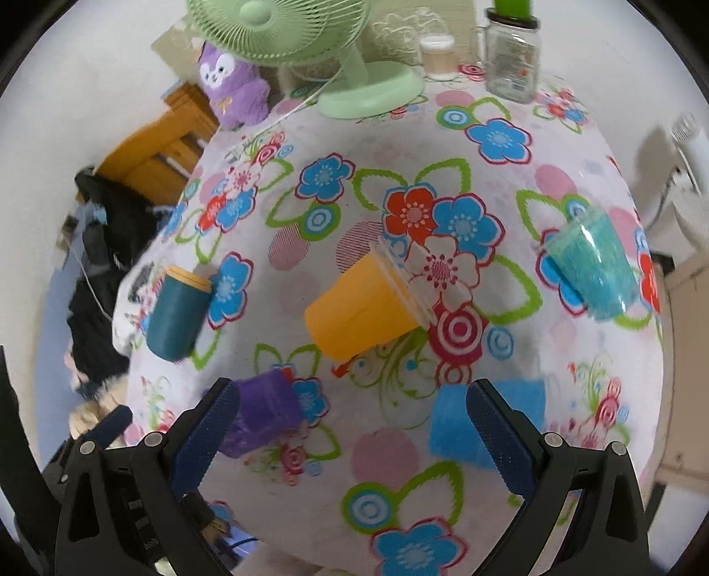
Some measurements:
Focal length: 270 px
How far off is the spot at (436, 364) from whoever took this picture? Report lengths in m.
That's 0.213 m.
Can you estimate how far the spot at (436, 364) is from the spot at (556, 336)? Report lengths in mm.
They're about 110 mm apart.
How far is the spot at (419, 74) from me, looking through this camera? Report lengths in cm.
It's about 31.6 cm away.
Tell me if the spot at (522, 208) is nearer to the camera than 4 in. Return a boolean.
False
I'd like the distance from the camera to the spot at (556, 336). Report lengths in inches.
Around 7.2 in.
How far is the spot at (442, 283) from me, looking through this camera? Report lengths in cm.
Estimated at 23.0 cm.
